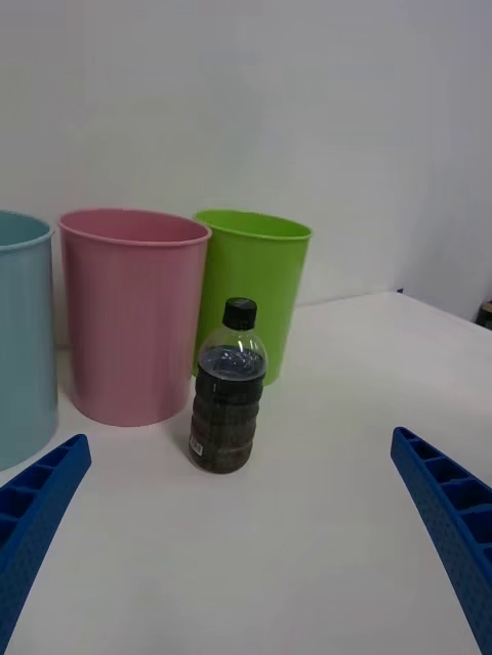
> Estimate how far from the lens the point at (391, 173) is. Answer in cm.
85.3
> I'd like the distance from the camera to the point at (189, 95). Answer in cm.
54.4
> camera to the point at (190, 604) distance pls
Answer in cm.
29.6
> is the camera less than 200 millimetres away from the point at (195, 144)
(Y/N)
N
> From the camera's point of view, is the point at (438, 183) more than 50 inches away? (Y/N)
N
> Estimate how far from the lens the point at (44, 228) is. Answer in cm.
39.5
